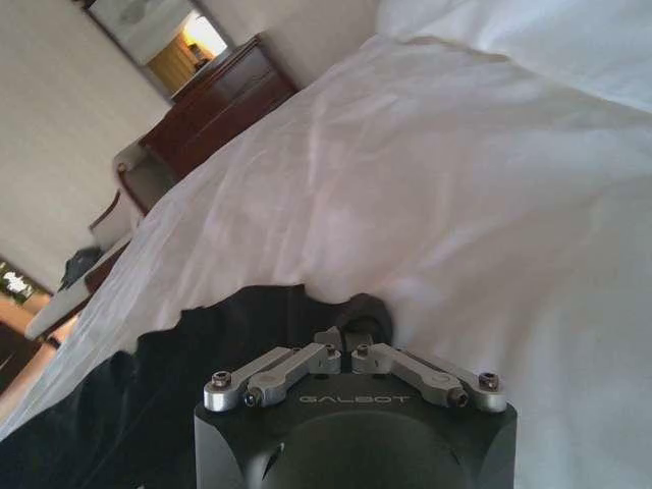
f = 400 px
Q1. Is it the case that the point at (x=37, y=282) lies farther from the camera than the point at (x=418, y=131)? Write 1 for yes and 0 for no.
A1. 1

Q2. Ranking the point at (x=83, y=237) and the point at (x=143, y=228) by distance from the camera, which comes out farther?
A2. The point at (x=83, y=237).

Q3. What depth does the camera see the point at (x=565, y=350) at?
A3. 18 cm.

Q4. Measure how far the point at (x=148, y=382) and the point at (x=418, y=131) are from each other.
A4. 39 cm.

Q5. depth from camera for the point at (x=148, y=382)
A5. 41 cm.

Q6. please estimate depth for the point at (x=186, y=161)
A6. 294 cm.

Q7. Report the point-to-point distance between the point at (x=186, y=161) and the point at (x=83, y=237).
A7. 155 cm.

